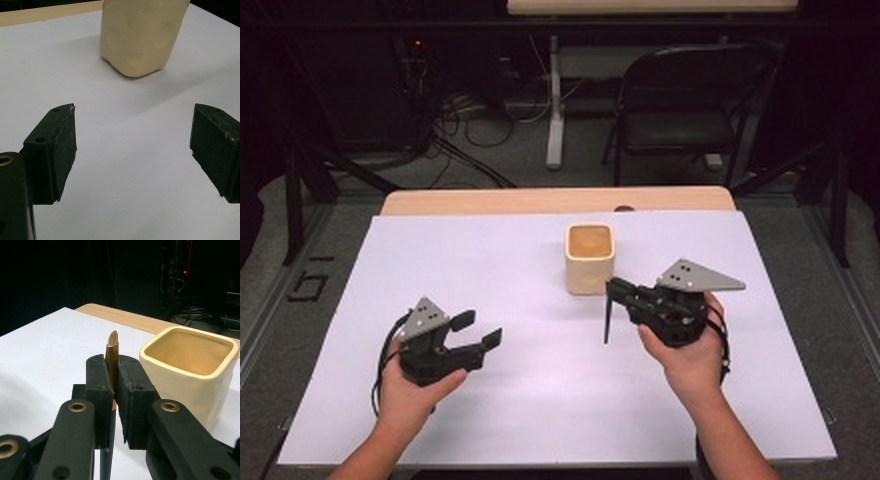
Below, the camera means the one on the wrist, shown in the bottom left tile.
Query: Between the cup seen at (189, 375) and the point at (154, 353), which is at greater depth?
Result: The point at (154, 353).
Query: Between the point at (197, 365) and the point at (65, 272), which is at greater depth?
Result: The point at (65, 272).
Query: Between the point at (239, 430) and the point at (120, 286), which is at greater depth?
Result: The point at (120, 286).
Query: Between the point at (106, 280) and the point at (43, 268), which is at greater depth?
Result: The point at (106, 280).
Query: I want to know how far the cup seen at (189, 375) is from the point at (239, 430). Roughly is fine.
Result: 0.13 m.
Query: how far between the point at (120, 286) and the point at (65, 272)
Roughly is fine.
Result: 0.42 m.
